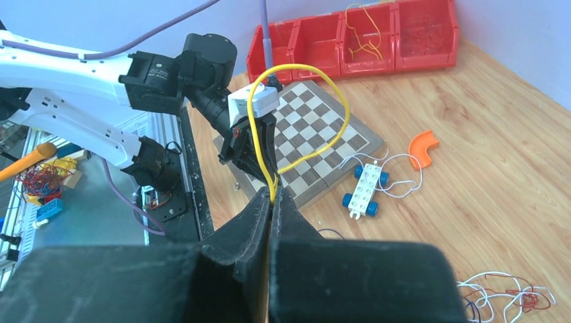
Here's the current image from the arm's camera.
Can you tell how far point (168, 47) is from the camera, in cm? Use a full sentence.

Point (168, 47) is at a depth of 77.0 cm.

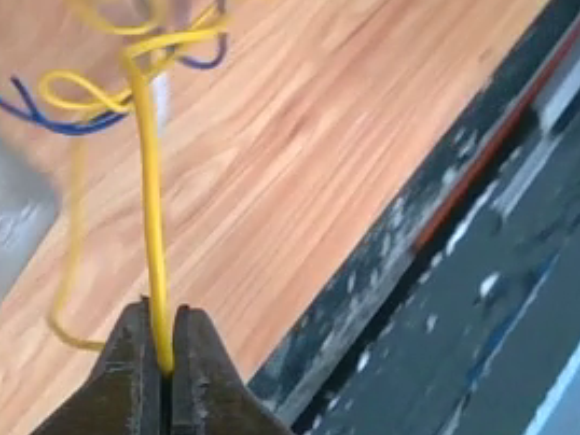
Can you tell how far point (132, 153) is from the camera, in cm? Use a full sentence.

Point (132, 153) is at a depth of 30.2 cm.

